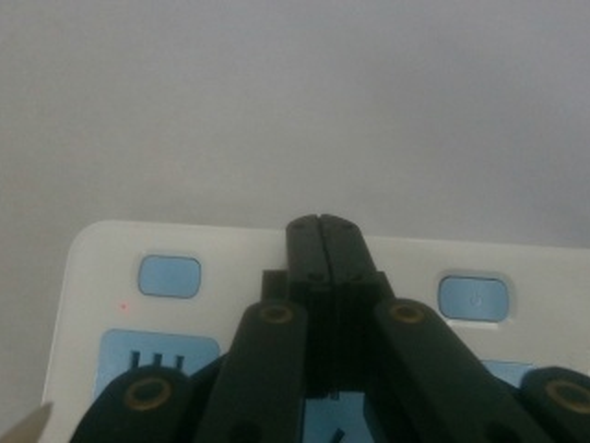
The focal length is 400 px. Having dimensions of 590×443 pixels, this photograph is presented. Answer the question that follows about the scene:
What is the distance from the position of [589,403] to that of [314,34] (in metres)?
0.15

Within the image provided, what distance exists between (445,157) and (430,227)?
0.03 metres

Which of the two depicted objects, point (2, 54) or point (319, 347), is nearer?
point (319, 347)

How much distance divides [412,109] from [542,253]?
0.230 feet

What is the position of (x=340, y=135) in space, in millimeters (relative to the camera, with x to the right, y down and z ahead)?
(17, -32, 152)

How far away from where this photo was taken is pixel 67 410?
0.11 m

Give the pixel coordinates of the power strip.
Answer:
[574,277]

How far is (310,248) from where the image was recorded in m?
0.09

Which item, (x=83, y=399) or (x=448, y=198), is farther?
(x=448, y=198)

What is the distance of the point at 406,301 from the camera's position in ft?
0.25

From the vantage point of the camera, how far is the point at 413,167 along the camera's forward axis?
0.15 meters

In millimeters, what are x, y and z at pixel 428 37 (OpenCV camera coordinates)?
(52, -72, 158)

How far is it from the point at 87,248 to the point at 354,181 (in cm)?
9.2

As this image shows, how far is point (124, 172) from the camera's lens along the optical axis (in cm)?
15.2

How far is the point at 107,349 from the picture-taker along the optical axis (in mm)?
110

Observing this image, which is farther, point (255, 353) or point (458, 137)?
point (458, 137)

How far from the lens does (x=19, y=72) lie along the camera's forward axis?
0.531ft

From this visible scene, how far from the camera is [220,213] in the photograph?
0.15 m
